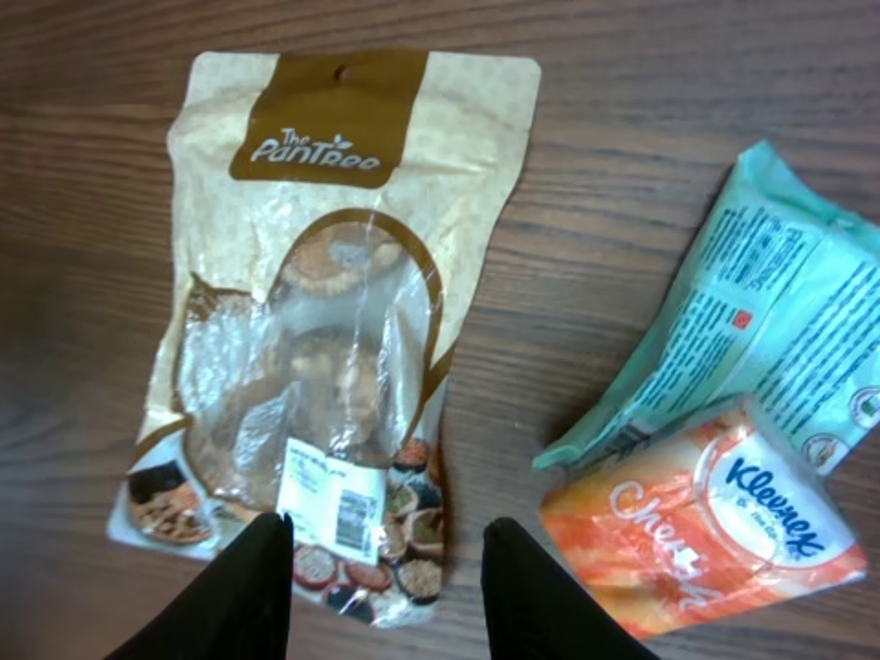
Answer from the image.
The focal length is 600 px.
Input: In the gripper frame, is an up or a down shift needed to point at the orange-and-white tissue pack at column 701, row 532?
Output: Go down.
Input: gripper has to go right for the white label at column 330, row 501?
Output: nope
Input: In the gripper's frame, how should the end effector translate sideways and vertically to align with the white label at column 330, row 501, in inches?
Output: The gripper should go 1.0 inches left and 3.4 inches down.
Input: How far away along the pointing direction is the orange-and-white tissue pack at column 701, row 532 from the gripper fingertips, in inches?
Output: 2.3 inches ahead.
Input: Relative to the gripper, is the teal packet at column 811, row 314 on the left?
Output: nope
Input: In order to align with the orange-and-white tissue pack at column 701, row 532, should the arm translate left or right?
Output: Right, that's it.
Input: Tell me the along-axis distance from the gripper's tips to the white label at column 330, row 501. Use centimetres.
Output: Estimated 11.1 centimetres.
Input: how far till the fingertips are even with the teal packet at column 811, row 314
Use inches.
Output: Around 3.5 inches to go.
